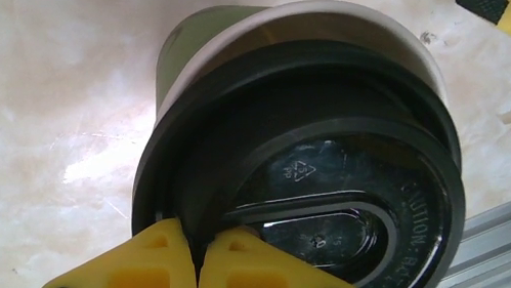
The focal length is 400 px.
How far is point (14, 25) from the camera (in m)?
0.186
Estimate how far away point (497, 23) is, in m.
0.128
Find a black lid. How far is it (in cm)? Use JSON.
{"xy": [315, 144], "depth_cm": 8.5}
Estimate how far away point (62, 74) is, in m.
0.198
